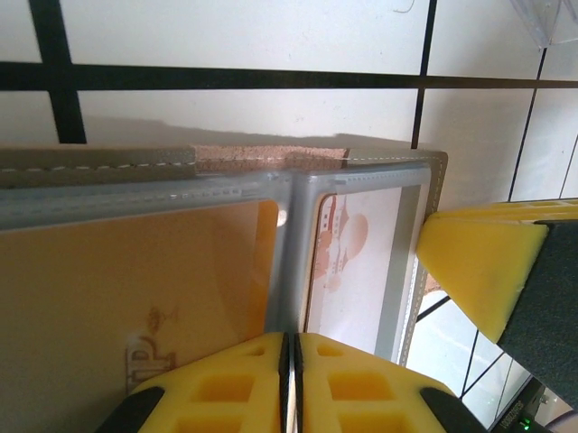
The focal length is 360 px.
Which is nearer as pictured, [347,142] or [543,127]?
[347,142]

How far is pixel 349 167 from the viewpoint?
0.315ft

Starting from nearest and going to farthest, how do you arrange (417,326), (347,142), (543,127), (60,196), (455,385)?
(60,196)
(347,142)
(417,326)
(543,127)
(455,385)

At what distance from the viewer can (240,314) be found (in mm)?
78

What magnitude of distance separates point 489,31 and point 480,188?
0.067 meters

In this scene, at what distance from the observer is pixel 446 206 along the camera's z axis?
14.7 centimetres

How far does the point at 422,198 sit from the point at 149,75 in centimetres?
9.5

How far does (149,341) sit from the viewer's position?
0.065 metres

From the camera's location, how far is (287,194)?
0.265 ft

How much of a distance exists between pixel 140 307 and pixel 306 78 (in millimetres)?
61

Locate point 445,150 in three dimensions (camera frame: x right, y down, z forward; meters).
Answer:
(0.060, -0.026, 0.134)

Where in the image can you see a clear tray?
(547,18)

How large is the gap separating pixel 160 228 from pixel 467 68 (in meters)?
0.122

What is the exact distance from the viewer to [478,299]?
106mm

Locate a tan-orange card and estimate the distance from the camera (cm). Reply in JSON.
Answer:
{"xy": [117, 280], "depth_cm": 5.9}

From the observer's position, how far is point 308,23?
8.0cm

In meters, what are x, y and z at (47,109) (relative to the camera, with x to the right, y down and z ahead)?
(-0.037, -0.017, 0.054)

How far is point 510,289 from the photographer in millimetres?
97

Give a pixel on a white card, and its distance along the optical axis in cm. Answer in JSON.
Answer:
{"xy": [361, 262], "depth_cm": 10.7}
